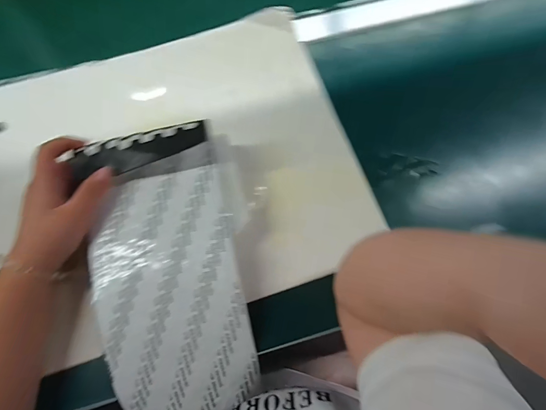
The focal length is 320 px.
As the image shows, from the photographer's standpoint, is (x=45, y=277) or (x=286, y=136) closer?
(x=45, y=277)

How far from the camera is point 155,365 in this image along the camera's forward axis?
0.940 ft

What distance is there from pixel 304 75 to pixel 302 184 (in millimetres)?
152

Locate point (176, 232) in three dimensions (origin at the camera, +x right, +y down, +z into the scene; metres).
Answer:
(-0.094, 0.026, 0.300)

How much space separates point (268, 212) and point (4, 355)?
27.5 centimetres

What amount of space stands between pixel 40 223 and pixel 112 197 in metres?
0.06

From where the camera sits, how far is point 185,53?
41.0cm

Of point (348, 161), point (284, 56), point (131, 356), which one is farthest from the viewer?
point (284, 56)

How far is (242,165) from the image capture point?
34.0 cm

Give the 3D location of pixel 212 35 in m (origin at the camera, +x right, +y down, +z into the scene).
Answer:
(-0.082, -0.223, 0.425)

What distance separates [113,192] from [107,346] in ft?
0.47

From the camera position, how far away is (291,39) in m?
0.43

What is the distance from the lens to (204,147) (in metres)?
0.33

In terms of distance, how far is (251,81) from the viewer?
0.41 metres

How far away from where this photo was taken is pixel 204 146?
0.33 metres

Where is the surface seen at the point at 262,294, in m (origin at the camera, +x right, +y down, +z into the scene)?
(-0.012, 0.093, 0.322)

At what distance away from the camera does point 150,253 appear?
29.2cm

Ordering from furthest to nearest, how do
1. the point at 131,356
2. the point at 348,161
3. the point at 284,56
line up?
the point at 284,56 > the point at 348,161 > the point at 131,356

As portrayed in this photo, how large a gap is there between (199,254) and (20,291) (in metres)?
0.16

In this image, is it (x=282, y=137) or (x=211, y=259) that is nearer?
(x=211, y=259)

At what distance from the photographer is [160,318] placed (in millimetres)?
284

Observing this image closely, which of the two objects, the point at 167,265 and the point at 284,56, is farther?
the point at 284,56

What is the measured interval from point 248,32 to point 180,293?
34.4 cm
